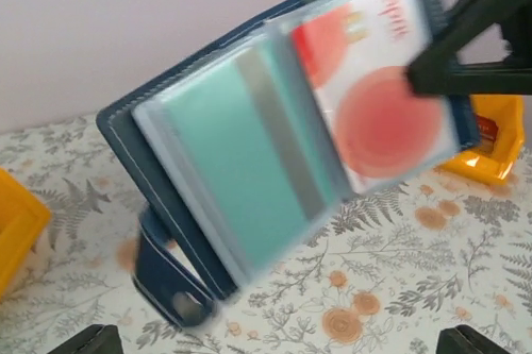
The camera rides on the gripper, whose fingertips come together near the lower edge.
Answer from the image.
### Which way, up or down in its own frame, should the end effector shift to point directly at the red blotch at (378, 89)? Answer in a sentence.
Move up.

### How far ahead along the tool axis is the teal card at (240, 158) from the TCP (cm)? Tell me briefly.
10.4 cm from the fingertips.

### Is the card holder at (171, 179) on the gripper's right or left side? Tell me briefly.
Left, judging by the image.

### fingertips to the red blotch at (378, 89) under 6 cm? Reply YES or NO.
NO

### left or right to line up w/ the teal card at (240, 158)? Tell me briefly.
Left, judging by the image.

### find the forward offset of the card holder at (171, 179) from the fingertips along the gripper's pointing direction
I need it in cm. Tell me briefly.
9.2 cm from the fingertips.

